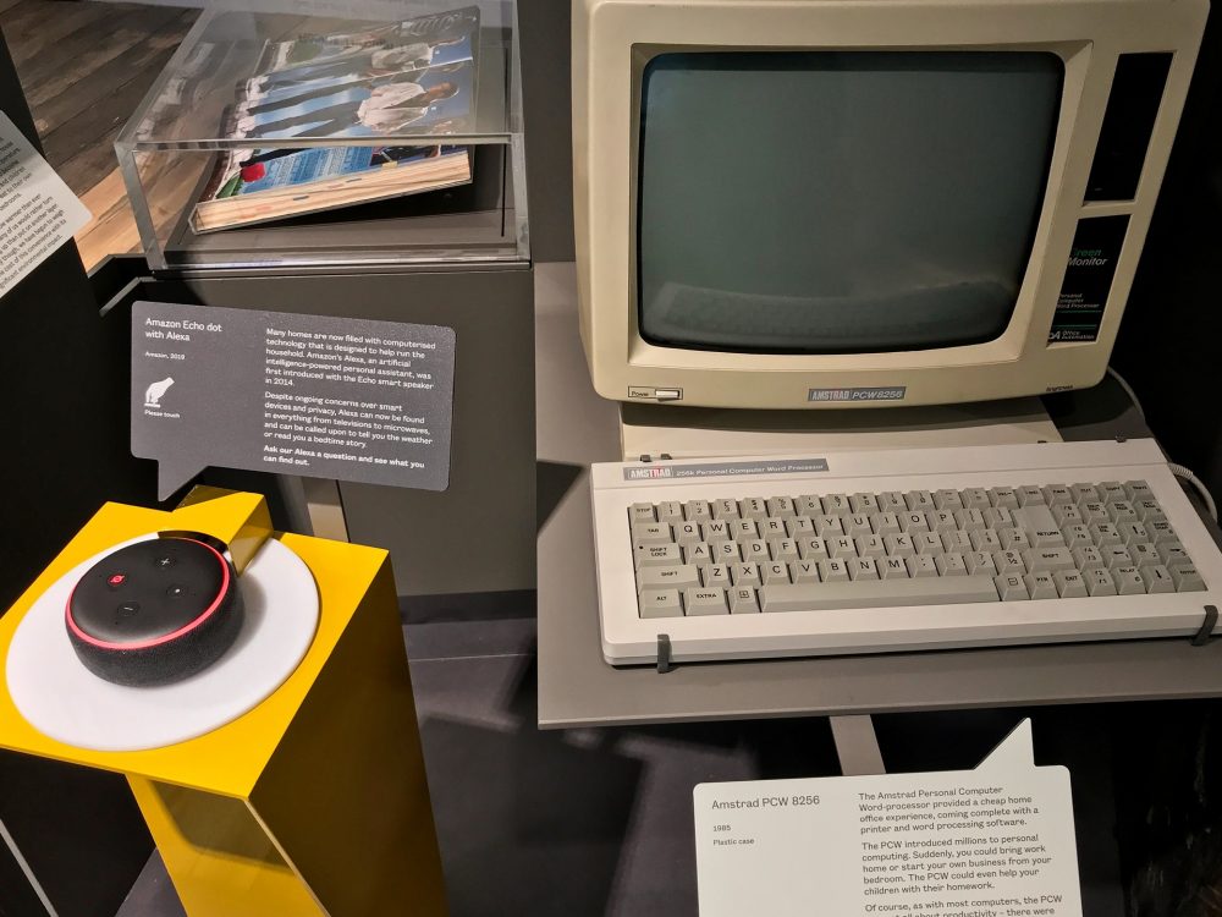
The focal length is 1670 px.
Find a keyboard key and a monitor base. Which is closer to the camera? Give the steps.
Keyboard key: at (878, 593), depth ≈ 100.6 cm
Monitor base: at (825, 427), depth ≈ 115.6 cm
Comparison: 100.6 < 115.6
Answer: keyboard key
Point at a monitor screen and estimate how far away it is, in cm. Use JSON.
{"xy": [838, 195], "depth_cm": 103.6}
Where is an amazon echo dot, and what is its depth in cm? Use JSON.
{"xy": [155, 610], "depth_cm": 92.4}
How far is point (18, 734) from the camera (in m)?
0.93
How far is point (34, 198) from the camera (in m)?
1.07
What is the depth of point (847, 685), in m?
0.99
